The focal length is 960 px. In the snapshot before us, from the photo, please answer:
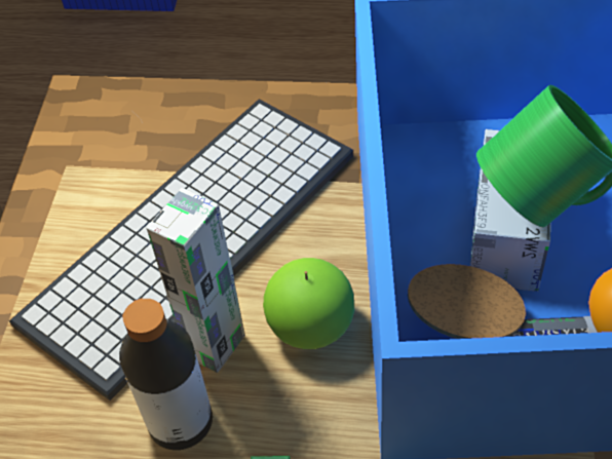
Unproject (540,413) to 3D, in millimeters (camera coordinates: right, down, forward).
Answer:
(182, 143, 737)

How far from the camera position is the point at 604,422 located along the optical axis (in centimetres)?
75.2

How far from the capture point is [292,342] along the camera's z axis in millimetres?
838

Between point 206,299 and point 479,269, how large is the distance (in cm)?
25.7

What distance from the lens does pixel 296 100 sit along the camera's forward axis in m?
1.072

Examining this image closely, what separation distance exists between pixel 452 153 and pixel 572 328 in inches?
10.32

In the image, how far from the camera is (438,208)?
0.961m

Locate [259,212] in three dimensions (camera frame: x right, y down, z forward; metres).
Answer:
(-0.046, -0.017, 0.953)

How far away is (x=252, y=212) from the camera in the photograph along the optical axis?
0.954m

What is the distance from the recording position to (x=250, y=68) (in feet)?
7.125

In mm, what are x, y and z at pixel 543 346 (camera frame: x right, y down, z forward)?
(166, 82, 665)

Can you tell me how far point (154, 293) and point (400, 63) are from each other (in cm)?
33.5

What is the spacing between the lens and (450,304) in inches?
32.56

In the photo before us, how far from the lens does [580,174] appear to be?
77.0 cm

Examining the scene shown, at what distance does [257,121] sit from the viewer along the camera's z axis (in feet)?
3.380
